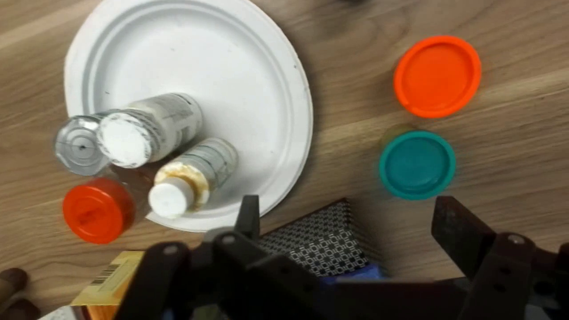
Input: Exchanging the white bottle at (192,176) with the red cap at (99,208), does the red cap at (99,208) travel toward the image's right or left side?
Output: Right.
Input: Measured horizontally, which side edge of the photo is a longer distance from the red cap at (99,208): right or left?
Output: Right.
